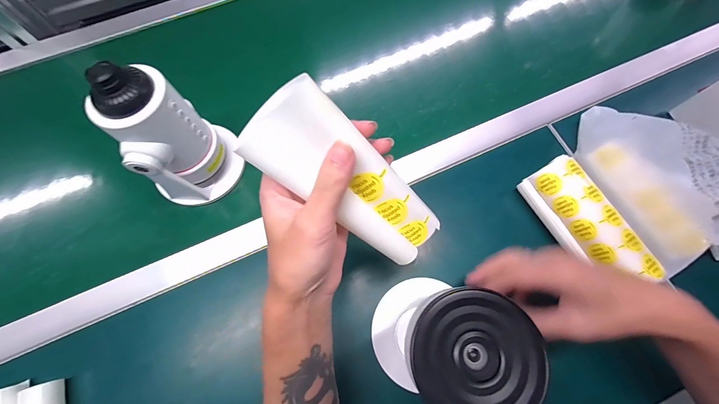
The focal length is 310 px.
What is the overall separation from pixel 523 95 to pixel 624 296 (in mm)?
326

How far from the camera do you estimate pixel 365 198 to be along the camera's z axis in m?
0.222

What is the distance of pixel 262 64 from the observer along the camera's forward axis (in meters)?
0.993

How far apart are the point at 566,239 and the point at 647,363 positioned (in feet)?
0.444

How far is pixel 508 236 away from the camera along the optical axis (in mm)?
394

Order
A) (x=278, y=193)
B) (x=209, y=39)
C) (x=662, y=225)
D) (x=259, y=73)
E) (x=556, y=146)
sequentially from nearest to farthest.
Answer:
(x=278, y=193) < (x=662, y=225) < (x=556, y=146) < (x=209, y=39) < (x=259, y=73)

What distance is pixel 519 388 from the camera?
18.9cm

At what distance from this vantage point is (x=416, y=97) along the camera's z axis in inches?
18.76

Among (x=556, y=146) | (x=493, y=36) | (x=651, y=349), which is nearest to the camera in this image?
(x=651, y=349)

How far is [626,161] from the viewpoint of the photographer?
0.384 meters

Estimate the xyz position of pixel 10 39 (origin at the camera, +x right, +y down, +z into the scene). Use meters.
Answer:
(-0.556, -0.259, 0.487)

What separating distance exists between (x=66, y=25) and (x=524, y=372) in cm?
91.3

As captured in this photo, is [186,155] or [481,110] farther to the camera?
[481,110]

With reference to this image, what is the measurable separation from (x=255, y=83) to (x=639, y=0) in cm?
97.2

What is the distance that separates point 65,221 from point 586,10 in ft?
2.890

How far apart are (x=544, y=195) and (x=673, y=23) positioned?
550 millimetres

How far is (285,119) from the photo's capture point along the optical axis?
17.8 cm

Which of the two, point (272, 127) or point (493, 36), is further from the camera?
point (493, 36)

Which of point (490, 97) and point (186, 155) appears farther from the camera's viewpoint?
point (490, 97)

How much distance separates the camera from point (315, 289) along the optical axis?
21.8cm

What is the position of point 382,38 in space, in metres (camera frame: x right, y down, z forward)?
(0.084, -0.605, 1.130)

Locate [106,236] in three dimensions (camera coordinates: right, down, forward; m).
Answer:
(-0.360, 0.050, 0.435)

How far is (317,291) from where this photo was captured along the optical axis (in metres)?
0.223
